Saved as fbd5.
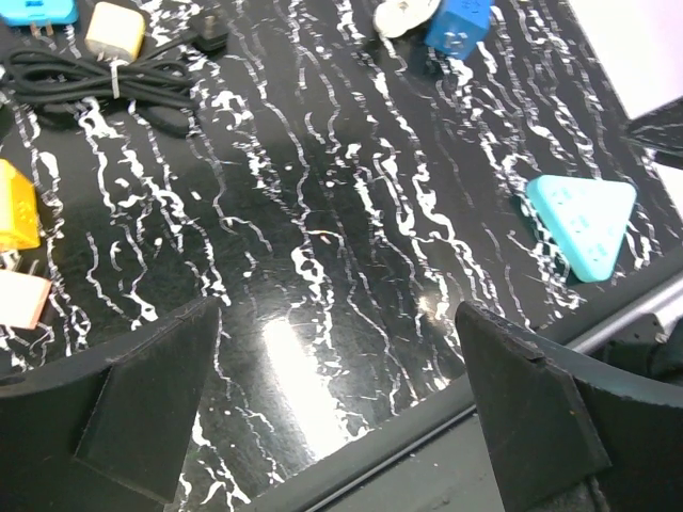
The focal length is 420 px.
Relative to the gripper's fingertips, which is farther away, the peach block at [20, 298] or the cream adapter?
The cream adapter

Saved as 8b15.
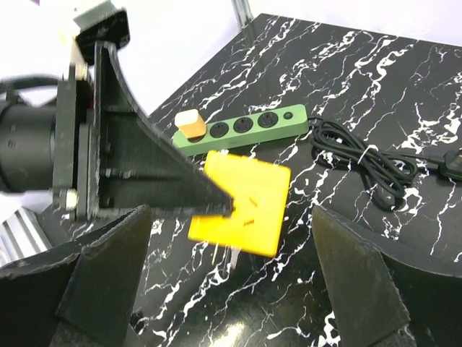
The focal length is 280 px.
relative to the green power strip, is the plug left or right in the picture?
Right

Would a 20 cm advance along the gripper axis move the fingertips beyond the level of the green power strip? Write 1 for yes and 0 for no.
0

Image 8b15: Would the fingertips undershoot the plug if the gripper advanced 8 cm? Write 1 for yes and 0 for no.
1

